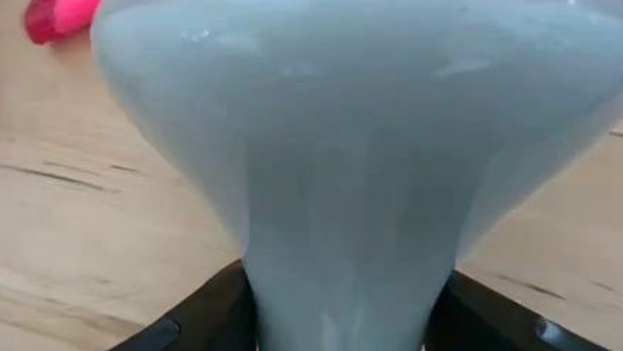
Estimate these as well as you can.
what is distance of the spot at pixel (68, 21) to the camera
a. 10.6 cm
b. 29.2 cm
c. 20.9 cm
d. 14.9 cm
d. 14.9 cm
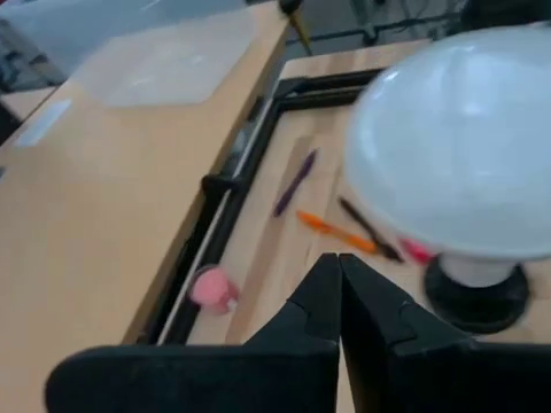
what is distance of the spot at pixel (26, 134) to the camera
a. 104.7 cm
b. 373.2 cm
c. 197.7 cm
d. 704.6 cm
a. 104.7 cm
